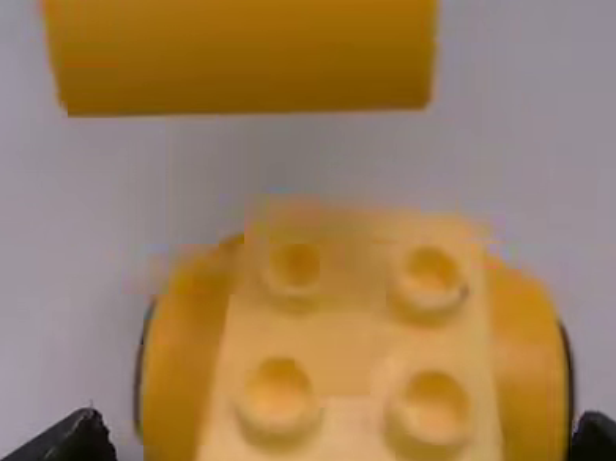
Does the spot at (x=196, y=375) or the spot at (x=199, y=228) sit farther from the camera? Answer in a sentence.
The spot at (x=199, y=228) is deeper.
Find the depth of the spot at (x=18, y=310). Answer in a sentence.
I'd say 4.8 in.
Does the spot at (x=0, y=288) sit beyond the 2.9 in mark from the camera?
Yes
